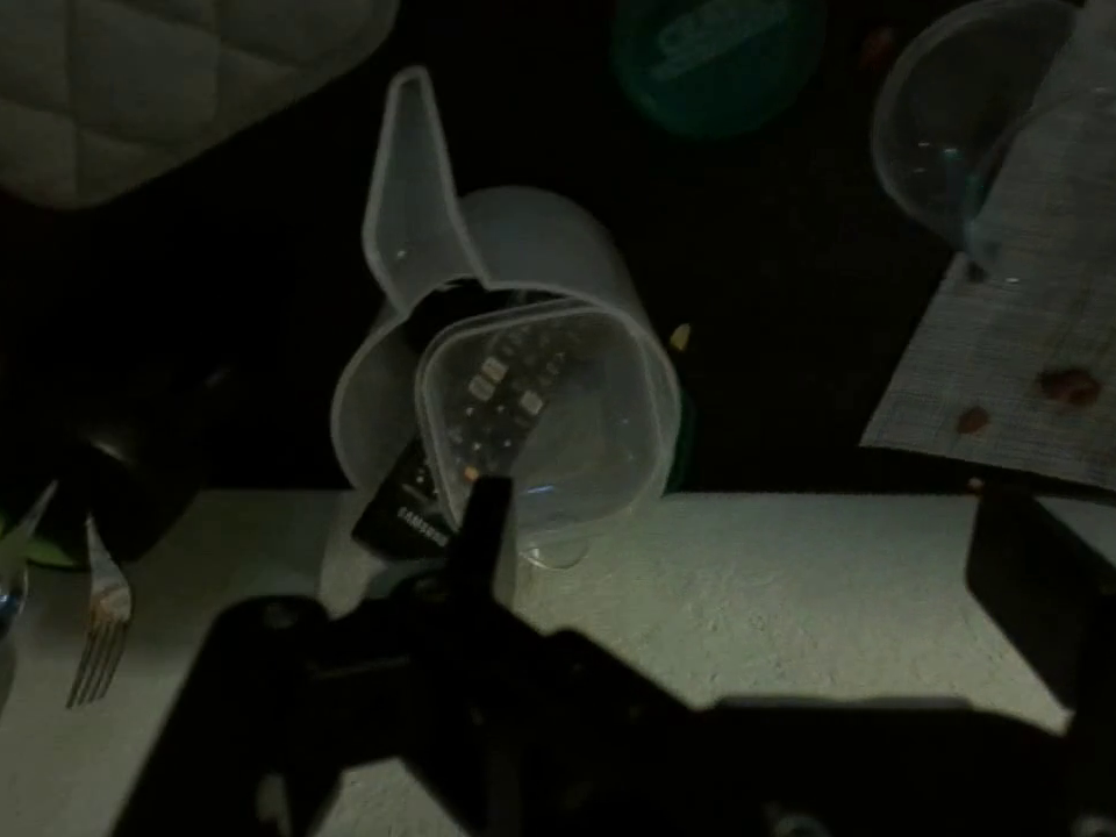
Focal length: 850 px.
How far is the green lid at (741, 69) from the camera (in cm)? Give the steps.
True size ≈ 8.3 cm
Endpoints: (615, 69), (815, 69)
Apparent size = 815 − 615 = 200 px
Distance from the camera = focal length × true size / apparent size = 850 × 8.3 / 200 = 35.3 cm
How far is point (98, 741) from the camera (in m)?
0.376
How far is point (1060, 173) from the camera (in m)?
0.386
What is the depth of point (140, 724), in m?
0.383
